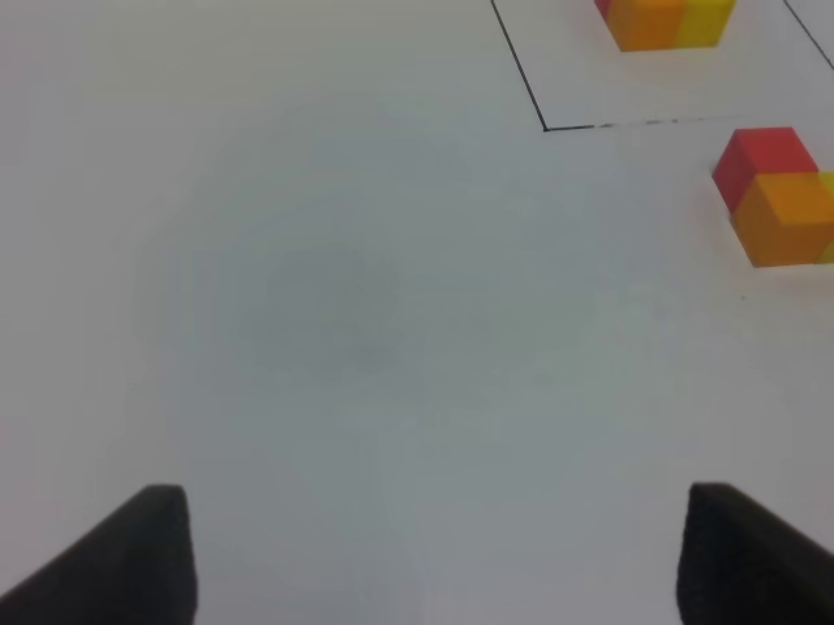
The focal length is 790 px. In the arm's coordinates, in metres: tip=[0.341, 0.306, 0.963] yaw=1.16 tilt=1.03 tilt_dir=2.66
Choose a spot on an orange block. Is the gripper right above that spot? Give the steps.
Orange block: pixel (783, 220)
Where the gripper would land: below the picture
Gap right in the picture ≈ 0.227 m
Gap up in the picture ≈ 0.259 m
Picture right, in the arm's axes = (cos(yaw), sin(yaw)) = (cos(1.16), sin(1.16)) = (0.399, 0.917)
Picture up, in the arm's axes = (-sin(yaw), cos(yaw)) = (-0.917, 0.399)
Move = gap right * picture right + gap up * picture up = 0.227 * (0.399, 0.917) + 0.259 * (-0.917, 0.399) = (-0.147, 0.311) m
Target = tip + move = (0.341, 0.306) + (-0.147, 0.311) = (0.194, 0.617) m
Length of the move = sqrt((-0.147)^2 + 0.311^2) = 0.344 m
Lined up (within 0.02 m)? 0.344 >= 0.02, so no
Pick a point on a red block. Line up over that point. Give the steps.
Red block: pixel (757, 150)
Where the gripper would land: below the picture
Gap right in the picture ≈ 0.226 m
Gap up in the picture ≈ 0.315 m
Picture right, in the arm's axes = (cos(yaw), sin(yaw)) = (cos(1.16), sin(1.16)) = (0.399, 0.917)
Picture up, in the arm's axes = (-sin(yaw), cos(yaw)) = (-0.917, 0.399)
Move = gap right * picture right + gap up * picture up = 0.226 * (0.399, 0.917) + 0.315 * (-0.917, 0.399) = (-0.199, 0.333) m
Target = tip + move = (0.341, 0.306) + (-0.199, 0.333) = (0.142, 0.639) m
Length of the move = sqrt((-0.199)^2 + 0.333^2) = 0.388 m
Lined up already (within 0.02 m)? 0.388 >= 0.02, so no
